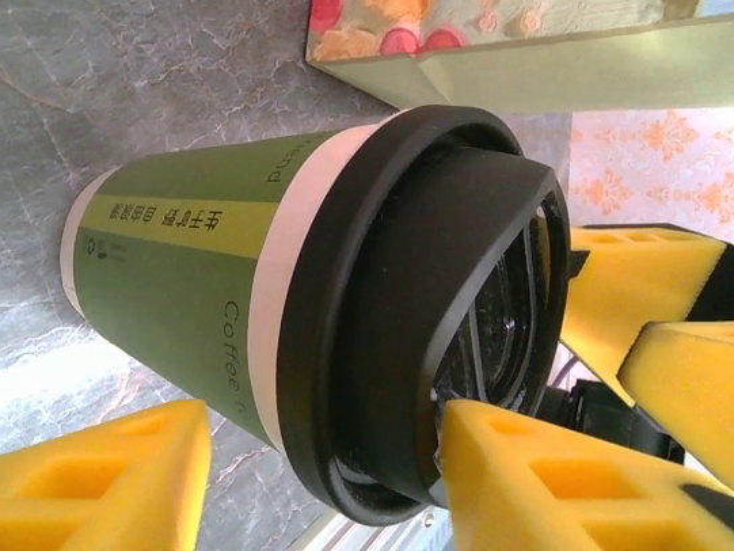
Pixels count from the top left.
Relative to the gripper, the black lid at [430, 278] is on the right.
